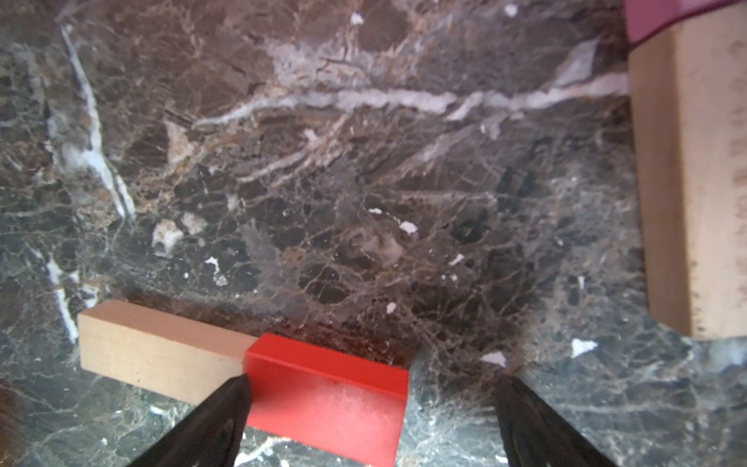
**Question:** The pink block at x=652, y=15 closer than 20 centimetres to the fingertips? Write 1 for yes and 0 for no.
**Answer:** 1

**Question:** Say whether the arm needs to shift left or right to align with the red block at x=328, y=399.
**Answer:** left

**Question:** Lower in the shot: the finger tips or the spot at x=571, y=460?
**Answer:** the spot at x=571, y=460

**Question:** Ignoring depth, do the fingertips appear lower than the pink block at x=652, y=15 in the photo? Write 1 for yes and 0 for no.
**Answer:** 1

